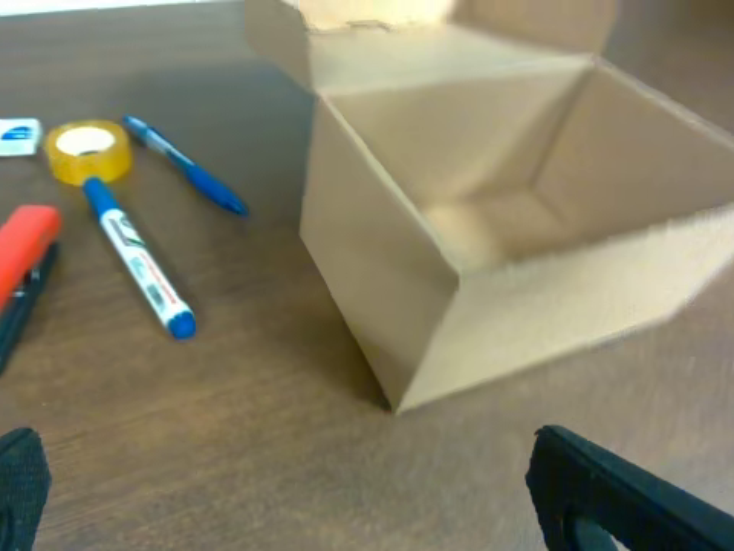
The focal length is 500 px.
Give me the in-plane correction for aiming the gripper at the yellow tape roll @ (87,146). 14.2 cm to the left; 0.3 cm up
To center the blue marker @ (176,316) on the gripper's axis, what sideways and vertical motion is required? 6.1 cm to the left; 6.0 cm down
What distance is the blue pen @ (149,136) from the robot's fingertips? 32.6 cm
